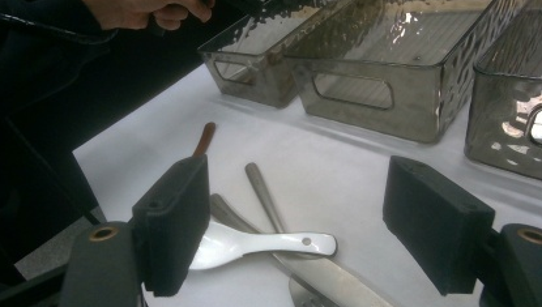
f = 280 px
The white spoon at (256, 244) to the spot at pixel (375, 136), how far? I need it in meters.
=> around 0.151 meters
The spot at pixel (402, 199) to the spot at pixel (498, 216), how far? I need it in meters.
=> around 0.140 meters
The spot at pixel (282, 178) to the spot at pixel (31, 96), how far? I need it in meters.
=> around 0.311 meters
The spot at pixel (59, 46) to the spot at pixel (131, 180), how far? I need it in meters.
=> around 0.175 meters
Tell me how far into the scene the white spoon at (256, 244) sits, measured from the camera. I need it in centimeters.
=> around 21.1 centimeters
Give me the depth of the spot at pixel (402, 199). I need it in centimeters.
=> around 9.3 centimeters
